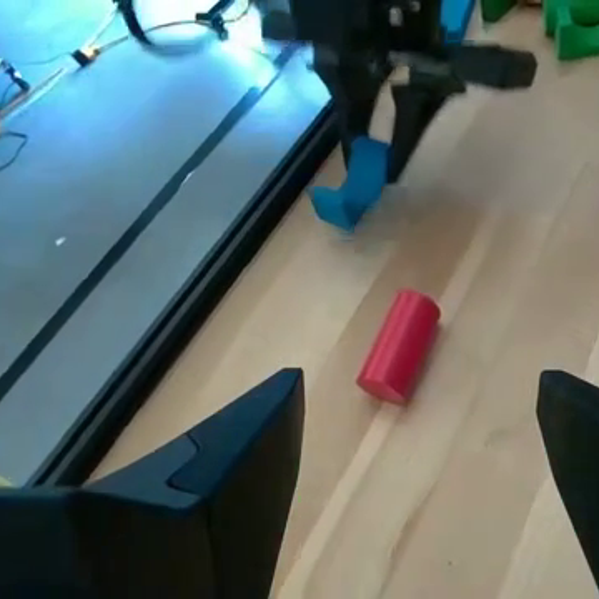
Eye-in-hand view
> Would you mind estimating how wide the red cylinder @ column 390, row 373 is?
3.0 centimeters.
> How much does the red cylinder @ column 390, row 373 measure along its longest side?
6.3 centimeters.
> Can you tell me which is farther away, the green block @ column 581, row 40 or the red cylinder @ column 390, row 373?
The green block.
